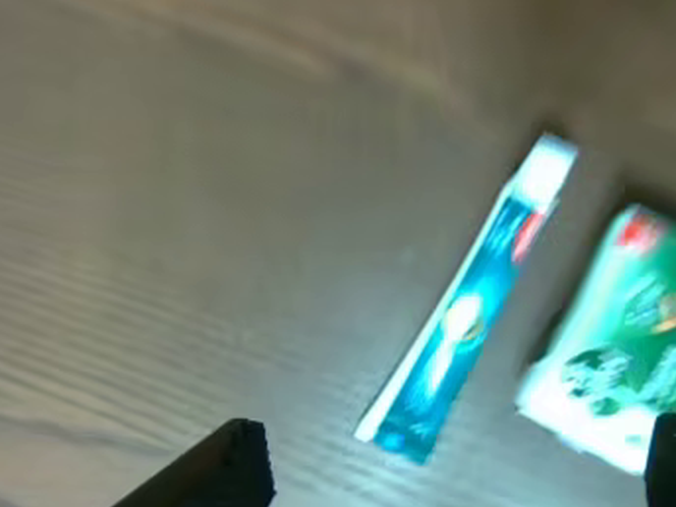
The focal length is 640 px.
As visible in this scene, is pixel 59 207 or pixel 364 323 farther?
pixel 59 207

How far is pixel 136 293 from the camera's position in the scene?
0.978 ft

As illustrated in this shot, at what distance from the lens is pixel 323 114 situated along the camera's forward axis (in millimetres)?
265

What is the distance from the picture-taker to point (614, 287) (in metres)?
0.215

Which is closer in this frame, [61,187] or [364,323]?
[364,323]

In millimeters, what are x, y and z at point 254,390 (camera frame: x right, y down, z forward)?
(-34, 59, 289)

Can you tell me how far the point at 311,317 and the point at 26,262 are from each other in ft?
0.438

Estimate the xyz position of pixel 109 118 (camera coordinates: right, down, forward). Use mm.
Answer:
(-97, -59, 292)

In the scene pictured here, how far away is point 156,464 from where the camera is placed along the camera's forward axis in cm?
30.6

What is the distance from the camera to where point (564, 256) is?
245mm

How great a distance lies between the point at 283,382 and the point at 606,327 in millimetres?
138

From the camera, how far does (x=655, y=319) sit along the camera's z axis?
0.211 metres

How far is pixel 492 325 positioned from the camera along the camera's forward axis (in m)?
0.256

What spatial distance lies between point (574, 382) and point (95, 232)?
0.698 ft

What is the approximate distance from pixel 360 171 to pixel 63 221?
13.6 centimetres

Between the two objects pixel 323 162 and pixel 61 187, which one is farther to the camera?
pixel 61 187

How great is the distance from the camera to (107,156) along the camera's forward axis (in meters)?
0.294

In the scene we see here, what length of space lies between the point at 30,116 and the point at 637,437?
0.285 meters

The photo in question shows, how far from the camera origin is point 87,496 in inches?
12.49

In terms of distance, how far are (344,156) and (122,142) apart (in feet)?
0.324

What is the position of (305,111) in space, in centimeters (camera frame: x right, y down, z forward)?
(-1.2, -5.9, 26.7)
